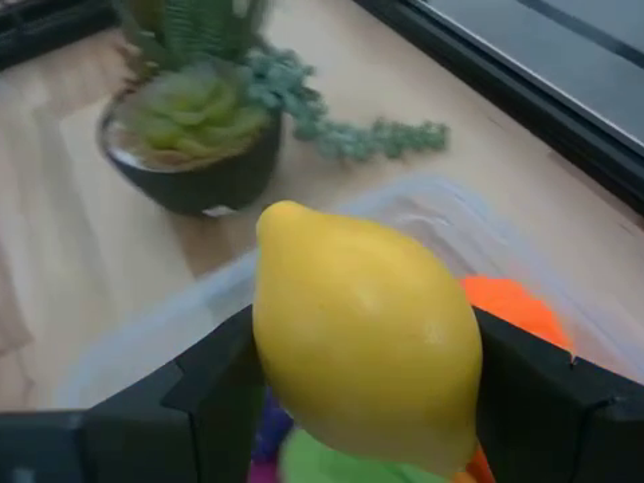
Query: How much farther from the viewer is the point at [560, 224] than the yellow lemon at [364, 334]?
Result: Depth difference is 168 mm.
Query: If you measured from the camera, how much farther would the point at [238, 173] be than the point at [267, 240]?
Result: Depth difference is 134 mm.
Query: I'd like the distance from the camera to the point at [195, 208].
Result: It's roughly 238 mm from the lens.
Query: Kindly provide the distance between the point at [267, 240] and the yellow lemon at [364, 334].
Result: I get 31 mm.
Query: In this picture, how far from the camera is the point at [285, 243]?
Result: It's 86 mm away.
